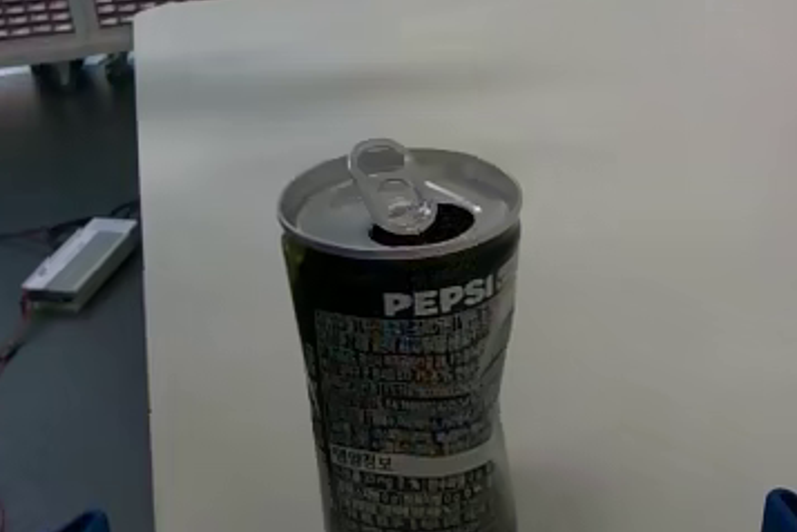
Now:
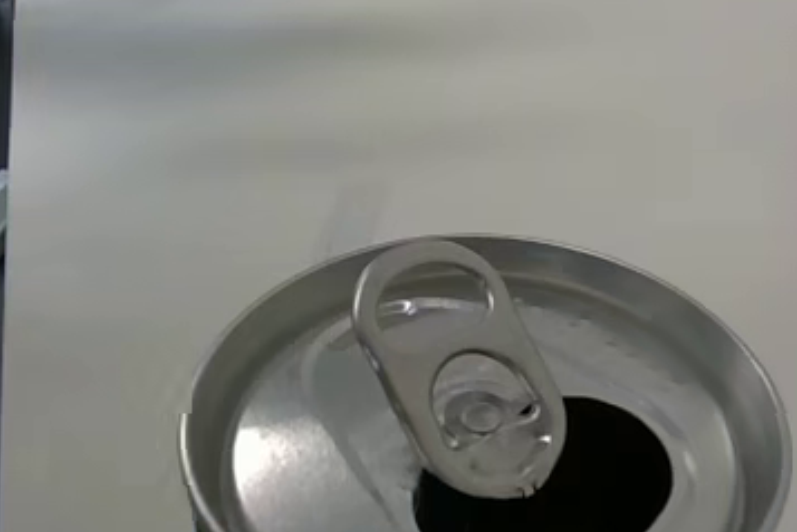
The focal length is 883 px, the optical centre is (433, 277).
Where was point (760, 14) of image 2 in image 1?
[735, 63]
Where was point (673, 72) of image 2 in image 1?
[650, 108]
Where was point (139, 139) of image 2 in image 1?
[233, 156]
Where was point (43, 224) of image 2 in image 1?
[166, 211]
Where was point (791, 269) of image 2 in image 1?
[705, 240]
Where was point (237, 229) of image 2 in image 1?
hidden
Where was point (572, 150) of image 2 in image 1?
[558, 163]
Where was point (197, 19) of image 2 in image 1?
[277, 71]
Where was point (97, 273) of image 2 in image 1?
[205, 240]
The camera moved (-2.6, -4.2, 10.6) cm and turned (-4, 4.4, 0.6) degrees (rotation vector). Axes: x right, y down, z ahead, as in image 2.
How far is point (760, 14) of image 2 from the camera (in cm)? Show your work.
Match in image 1: (735, 63)
Lens distortion: small
Without the rotation = (735, 63) rotated by (4, -4.4, -0.6) degrees = (664, -1)
Parallax in x = 664 - 760 = -96 px
Pixels from centre = 664 - 433 = 231 px
Depth = (focal length * move right - pixels from centre * move ahead) / parallax = (883 * (-2.6) - 231 * 10.6) / (-96) = (-2295.8 - 2448.6) / (-96) = -4744.4 / (-96) = 49.4 cm
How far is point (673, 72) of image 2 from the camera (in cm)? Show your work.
Match in image 1: (650, 108)
Lens distortion: small
Without the rotation = (650, 108) rotated by (4, -4.4, -0.6) degrees = (580, 44)
Parallax in x = 580 - 673 = -93 px
Pixels from centre = 580 - 433 = 147 px
Depth = (focal length * move right - pixels from centre * move ahead) / parallax = (883 * (-2.6) - 147 * 10.6) / (-93) = (-2295.8 - 1558.2) / (-93) = -3854 / (-93) = 41.4 cm
